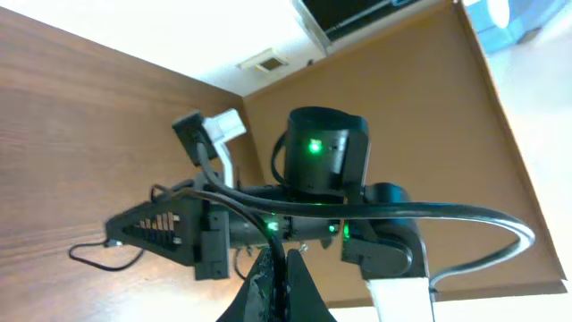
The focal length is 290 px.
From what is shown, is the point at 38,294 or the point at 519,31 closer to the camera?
the point at 38,294

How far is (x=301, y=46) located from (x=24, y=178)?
0.753 metres

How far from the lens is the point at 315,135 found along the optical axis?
0.223 metres

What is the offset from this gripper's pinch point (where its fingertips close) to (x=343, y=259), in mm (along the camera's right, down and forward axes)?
(52, 54, 163)

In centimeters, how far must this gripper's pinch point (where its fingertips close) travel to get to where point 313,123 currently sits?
15.0

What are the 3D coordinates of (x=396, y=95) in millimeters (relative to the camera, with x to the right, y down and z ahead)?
(353, -213, 932)

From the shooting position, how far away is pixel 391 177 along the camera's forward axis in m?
0.928

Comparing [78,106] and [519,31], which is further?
[519,31]

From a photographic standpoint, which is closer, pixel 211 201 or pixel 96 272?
pixel 211 201

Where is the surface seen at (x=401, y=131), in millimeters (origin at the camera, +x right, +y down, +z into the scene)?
(365, -94, 920)

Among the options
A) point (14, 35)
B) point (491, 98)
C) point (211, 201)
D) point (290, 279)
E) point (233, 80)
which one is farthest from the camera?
point (233, 80)

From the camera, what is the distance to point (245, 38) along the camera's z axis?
30.55 inches

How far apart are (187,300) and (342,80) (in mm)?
807

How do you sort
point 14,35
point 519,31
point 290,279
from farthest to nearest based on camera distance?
point 519,31, point 14,35, point 290,279

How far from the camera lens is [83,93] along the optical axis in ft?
1.851

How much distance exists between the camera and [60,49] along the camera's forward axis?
0.551 m

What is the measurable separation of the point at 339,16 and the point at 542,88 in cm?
161.2

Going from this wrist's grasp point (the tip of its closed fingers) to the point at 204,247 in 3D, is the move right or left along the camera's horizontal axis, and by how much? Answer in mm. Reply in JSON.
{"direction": "left", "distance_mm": 65}

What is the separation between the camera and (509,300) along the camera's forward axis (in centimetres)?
86.6

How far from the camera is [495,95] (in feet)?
2.666

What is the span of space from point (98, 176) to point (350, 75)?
801 mm

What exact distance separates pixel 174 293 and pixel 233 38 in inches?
24.76

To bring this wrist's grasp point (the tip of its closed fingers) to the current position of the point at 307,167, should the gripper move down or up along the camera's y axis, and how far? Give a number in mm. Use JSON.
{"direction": "up", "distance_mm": 29}

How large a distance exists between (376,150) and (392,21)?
16.97 inches

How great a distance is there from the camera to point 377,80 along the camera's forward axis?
95.9cm

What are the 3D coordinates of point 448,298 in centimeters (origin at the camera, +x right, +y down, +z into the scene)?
(48.7, 41.2, 86.8)

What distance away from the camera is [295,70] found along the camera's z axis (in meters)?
1.055
